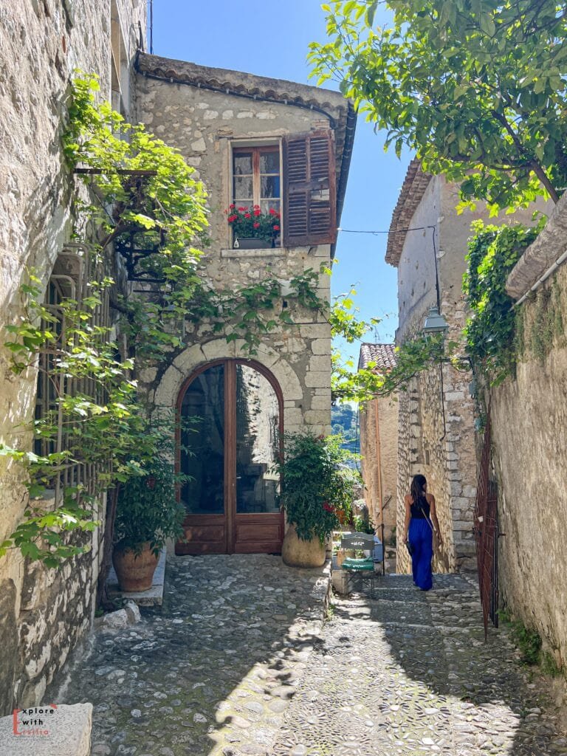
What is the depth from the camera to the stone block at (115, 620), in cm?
459.8
